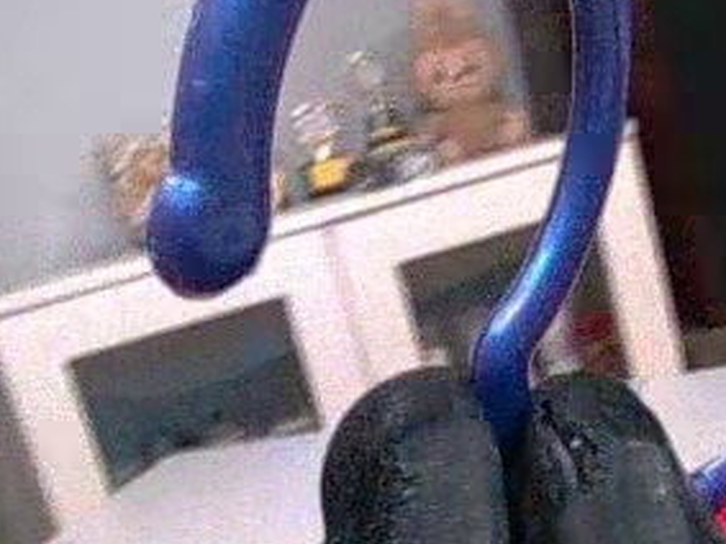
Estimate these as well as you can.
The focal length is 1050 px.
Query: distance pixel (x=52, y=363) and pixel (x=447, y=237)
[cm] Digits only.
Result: 43.6
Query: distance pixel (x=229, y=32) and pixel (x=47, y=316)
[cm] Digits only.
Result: 105.8
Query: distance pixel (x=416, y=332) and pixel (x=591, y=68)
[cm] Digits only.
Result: 107.6
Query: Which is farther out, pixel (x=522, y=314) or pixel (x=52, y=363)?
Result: pixel (x=52, y=363)
